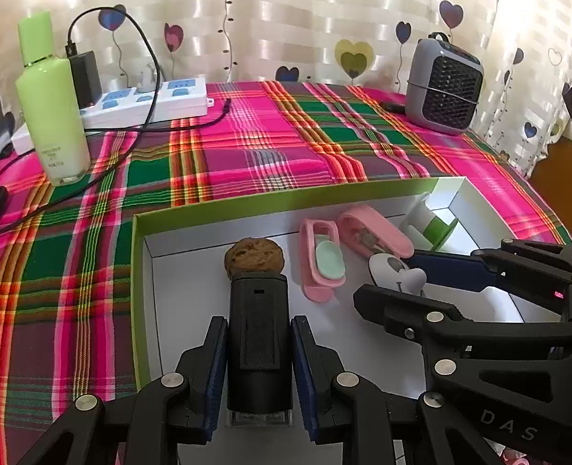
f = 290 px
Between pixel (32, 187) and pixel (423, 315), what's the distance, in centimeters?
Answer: about 31.2 centimeters
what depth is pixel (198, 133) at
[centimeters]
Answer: about 26.1 centimeters
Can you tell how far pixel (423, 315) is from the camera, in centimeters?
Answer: about 10.5 centimeters
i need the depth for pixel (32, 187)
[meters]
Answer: about 0.189 meters
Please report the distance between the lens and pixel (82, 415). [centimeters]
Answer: about 4.9 centimeters
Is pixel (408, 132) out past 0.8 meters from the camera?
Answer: nope
